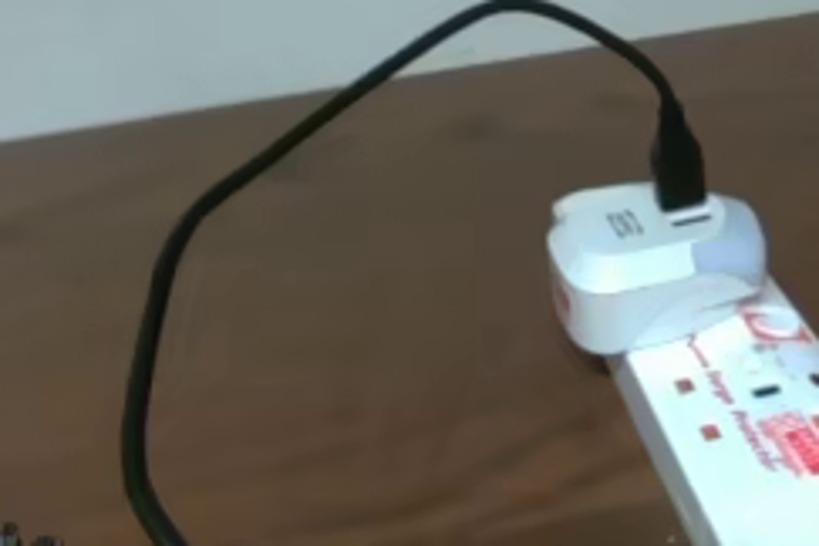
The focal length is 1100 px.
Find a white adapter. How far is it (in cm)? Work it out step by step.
Pixel: (655, 267)
Endpoints: (554, 279), (764, 249)
Apparent size = √((764 - 554)² + (279 - 249)²) = 212 px
Real size ≈ 6.9 cm
Distance from the camera = focal length × real size / apparent size = 1100 × 6.9 / 212 = 35.8 cm
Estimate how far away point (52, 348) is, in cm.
42.4
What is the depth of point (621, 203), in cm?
36.7
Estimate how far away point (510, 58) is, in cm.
63.5
